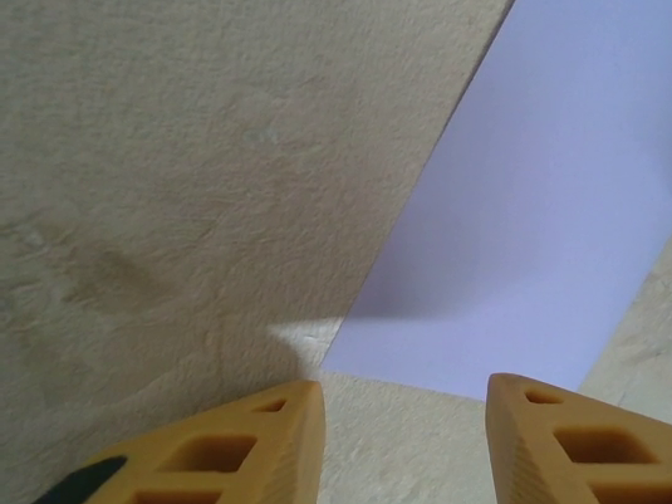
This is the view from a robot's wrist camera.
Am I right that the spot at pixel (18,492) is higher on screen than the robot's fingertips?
nope

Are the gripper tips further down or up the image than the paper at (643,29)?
down

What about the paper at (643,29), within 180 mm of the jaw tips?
yep

